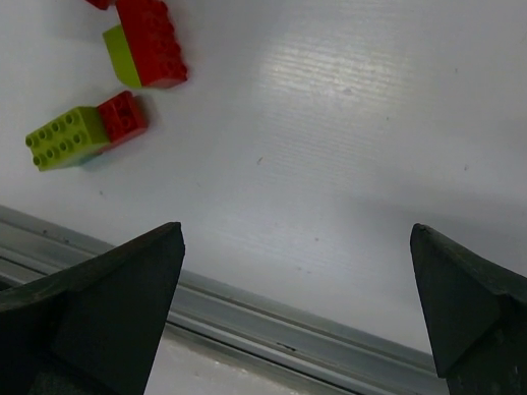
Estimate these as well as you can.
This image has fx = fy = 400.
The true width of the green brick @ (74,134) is 0.038 m.
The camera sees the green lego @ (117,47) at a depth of 0.288 m.
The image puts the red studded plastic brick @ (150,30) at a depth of 0.282 m.
